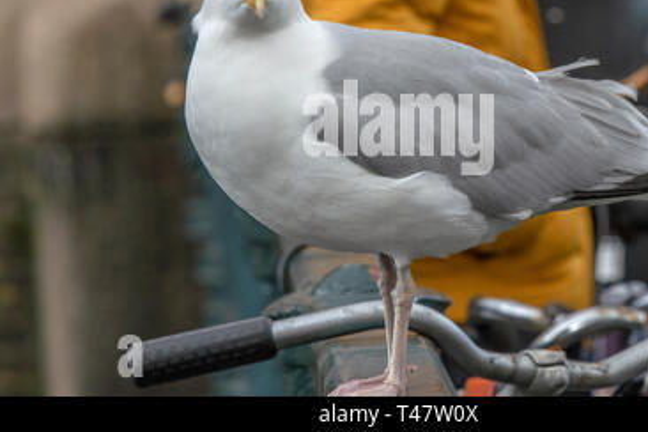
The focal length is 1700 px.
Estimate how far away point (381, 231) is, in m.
1.217
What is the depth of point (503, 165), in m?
1.261
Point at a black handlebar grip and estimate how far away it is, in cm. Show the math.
Pixel: (206, 351)
Edges: (135, 378), (273, 335)
Size in the image = sqrt((273 - 135)**2 + (378 - 335)**2) = 145 px
True size ~ 11.3 cm
Depth = focal length * true size / size in the image = 1700 * 11.3 / 145 = 132.5 cm
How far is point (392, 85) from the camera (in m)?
1.213
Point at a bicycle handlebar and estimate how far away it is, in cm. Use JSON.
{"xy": [427, 323], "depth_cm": 143.4}
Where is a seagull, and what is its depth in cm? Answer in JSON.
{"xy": [415, 176], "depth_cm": 121.3}
